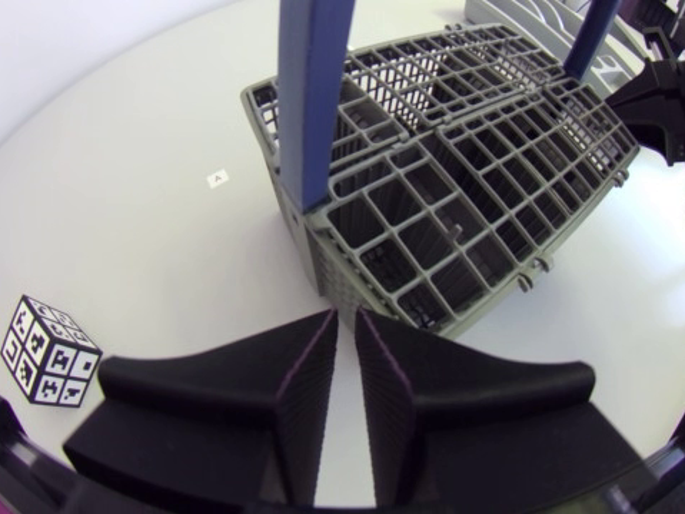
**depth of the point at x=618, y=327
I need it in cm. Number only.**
21.4

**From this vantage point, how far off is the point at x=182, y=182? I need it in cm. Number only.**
26.1

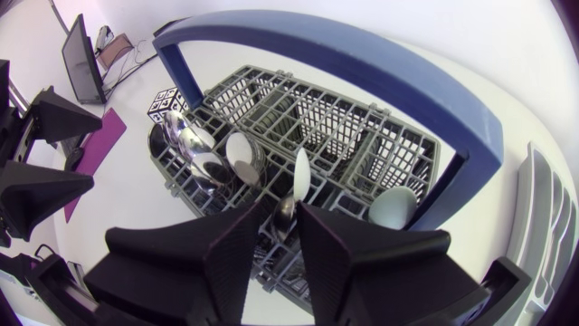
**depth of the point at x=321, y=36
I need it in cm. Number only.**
4.8

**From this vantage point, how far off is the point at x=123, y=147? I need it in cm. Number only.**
38.6

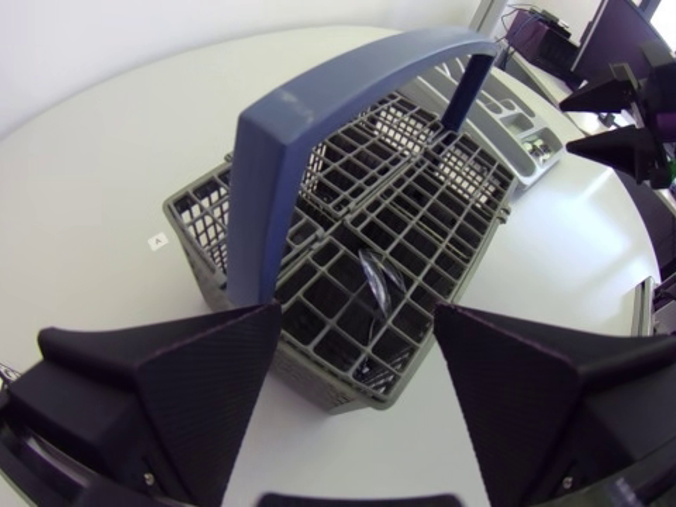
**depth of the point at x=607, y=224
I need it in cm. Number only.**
45.7

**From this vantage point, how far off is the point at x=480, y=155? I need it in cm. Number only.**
23.4

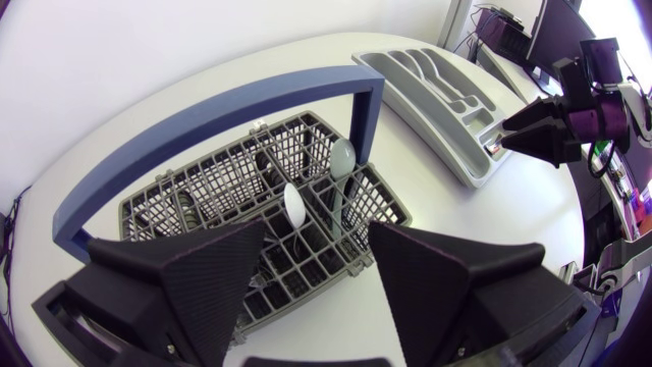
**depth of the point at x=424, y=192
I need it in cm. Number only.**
32.1

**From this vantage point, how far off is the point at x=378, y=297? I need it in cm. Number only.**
23.2

